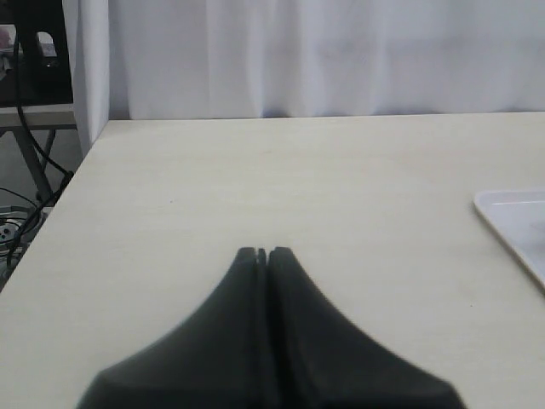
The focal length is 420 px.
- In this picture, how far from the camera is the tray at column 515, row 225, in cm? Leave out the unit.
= 46.1
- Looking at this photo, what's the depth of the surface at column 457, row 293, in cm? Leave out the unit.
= 37.9
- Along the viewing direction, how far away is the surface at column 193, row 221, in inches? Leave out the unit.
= 18.4
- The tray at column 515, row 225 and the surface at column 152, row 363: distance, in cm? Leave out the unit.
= 49.2
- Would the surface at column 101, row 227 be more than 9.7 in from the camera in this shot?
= Yes
